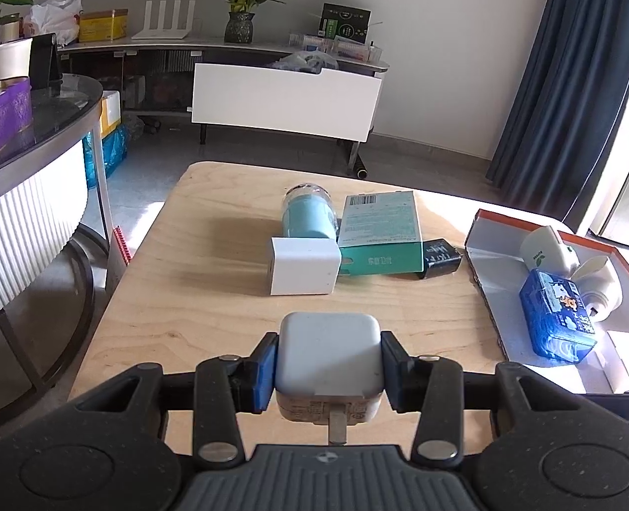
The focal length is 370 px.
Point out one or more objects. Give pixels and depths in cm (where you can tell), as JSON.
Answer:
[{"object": "white charger", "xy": [304, 265], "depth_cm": 26.6}, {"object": "black charger", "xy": [441, 258], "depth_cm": 32.3}, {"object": "pale blue jar", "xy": [309, 211], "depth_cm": 30.5}, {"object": "wooden table", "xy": [212, 310], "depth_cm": 25.9}, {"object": "curved counter", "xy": [8, 176]}, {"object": "teal box", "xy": [381, 233], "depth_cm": 30.2}]

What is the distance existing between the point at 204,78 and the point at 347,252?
986 mm

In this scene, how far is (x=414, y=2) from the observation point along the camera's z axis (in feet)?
4.049

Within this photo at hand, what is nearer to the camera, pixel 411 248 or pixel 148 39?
pixel 411 248

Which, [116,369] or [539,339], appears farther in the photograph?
[539,339]

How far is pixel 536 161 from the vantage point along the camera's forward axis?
4.162ft

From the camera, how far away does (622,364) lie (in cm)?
23.2

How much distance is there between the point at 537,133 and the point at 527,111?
0.575ft

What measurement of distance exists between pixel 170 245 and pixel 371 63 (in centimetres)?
115.8

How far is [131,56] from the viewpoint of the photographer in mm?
1083

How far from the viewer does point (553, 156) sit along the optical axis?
3.889ft

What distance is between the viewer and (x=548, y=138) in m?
1.188

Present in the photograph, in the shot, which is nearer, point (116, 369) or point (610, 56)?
point (116, 369)

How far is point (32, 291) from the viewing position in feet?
2.204

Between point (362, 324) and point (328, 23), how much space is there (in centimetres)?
147.9

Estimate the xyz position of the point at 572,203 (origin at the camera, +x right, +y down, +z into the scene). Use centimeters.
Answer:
(89.5, -18.6, 106.3)

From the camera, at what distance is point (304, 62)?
107.8 centimetres

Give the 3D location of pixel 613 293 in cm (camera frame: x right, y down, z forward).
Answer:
(30.4, 3.8, 28.8)
